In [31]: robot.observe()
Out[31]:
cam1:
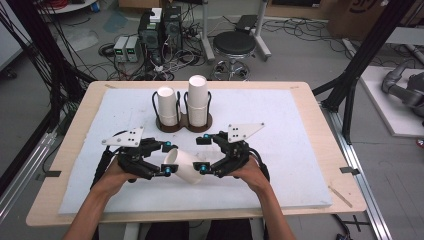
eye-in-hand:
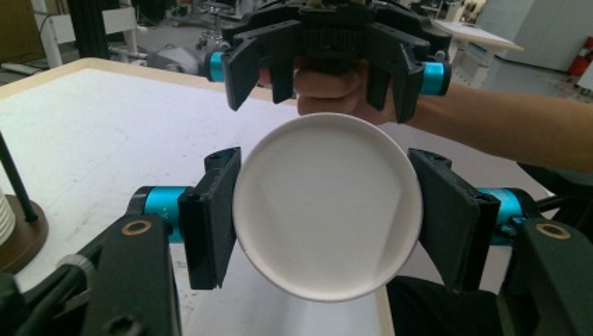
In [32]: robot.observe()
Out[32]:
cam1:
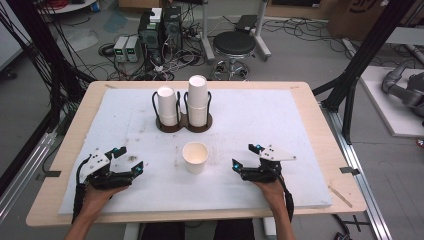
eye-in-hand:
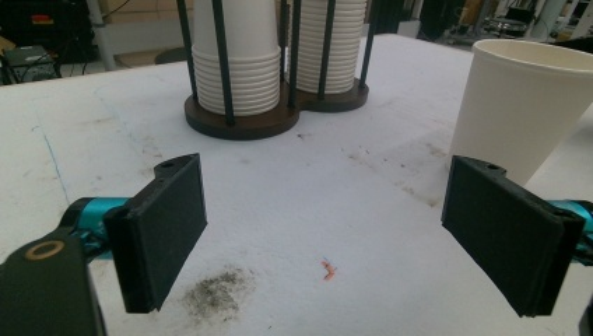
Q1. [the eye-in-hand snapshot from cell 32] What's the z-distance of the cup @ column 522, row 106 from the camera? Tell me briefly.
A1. 177 mm, roughly.

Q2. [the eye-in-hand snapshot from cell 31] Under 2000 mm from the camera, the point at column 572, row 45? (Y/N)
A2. N

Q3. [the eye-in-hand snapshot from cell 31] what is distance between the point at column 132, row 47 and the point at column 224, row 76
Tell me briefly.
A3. Straight line: 2851 mm.

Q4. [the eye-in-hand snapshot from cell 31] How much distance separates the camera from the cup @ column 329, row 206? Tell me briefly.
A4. About 82 mm from the camera.

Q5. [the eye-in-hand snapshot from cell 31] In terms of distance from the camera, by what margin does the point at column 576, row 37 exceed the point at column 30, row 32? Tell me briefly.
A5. I'd say 2346 mm.

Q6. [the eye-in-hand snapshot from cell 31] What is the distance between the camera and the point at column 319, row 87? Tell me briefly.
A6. Depth: 210 mm.

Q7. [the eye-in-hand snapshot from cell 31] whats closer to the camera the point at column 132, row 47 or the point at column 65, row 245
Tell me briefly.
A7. The point at column 65, row 245.

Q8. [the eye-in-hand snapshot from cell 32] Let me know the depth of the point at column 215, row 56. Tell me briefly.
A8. About 236 mm from the camera.

